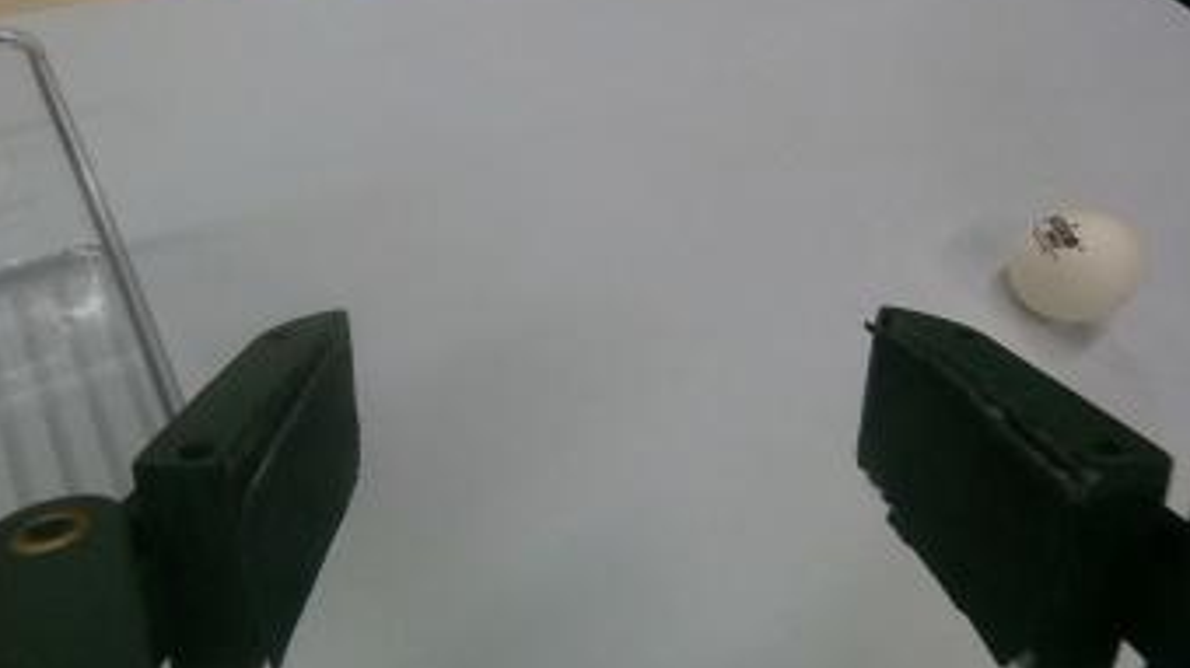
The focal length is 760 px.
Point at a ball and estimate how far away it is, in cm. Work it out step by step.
Location: (1076, 264)
Edges: (1034, 225), (1115, 307)
Apparent size = sqrt((1115 - 1034)^2 + (307 - 225)^2) = 115 px
Physical size ≈ 3.8 cm
Depth = focal length * physical size / apparent size = 760 * 3.8 / 115 = 25.1 cm
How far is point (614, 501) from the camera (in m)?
0.211
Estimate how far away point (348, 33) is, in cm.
30.3
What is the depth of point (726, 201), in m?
0.288
